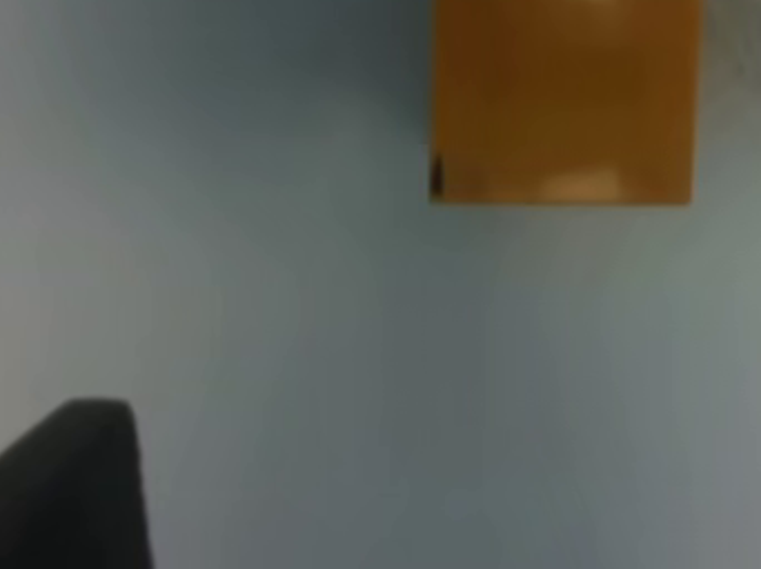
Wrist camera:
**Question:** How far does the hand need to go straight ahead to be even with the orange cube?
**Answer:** ~9.3 cm

